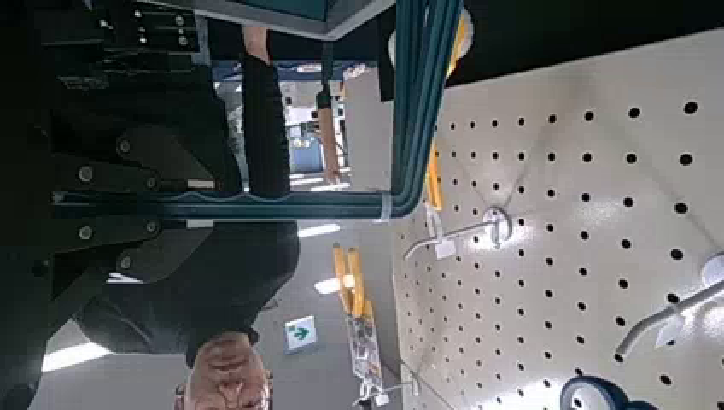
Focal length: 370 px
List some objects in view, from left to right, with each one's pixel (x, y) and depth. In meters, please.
green exit sign: [299, 333]; 3.285 m
metal pegboard hook: [496, 222]; 0.344 m
white pegboard: [608, 171]; 0.250 m
metal pegboard hook: [665, 318]; 0.166 m

